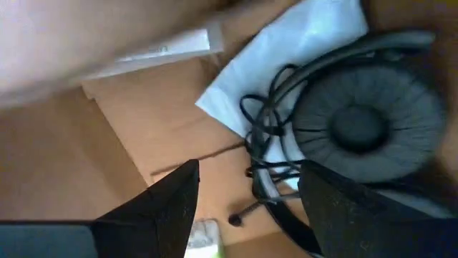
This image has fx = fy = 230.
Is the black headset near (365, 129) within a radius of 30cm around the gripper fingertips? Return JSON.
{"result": true}
